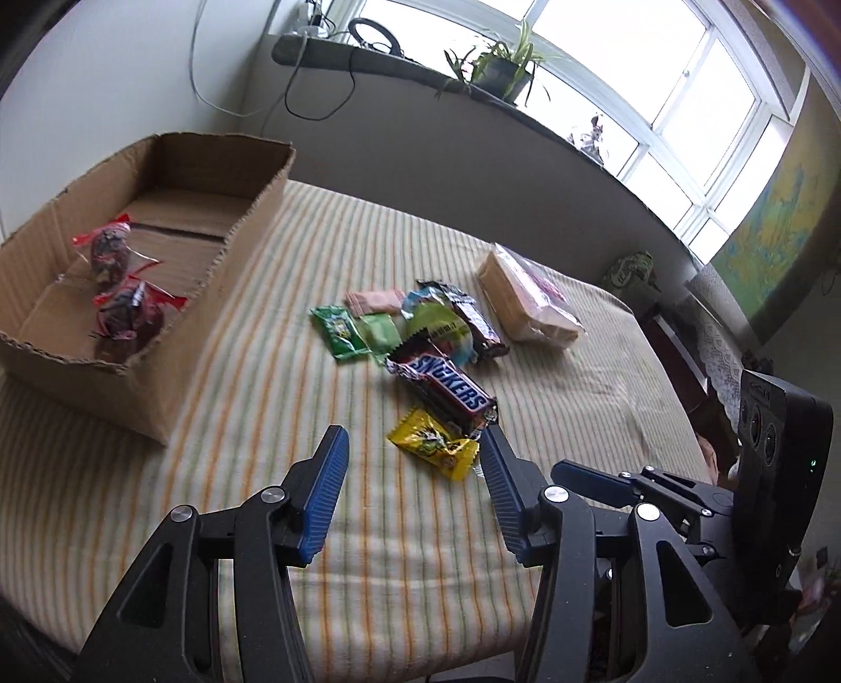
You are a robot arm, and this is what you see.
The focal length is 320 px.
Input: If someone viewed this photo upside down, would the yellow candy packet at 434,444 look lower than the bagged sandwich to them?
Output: no
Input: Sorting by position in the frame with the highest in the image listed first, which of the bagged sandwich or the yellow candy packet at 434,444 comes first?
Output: the bagged sandwich
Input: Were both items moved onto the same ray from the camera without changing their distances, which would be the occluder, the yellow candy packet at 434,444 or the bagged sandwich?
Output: the yellow candy packet
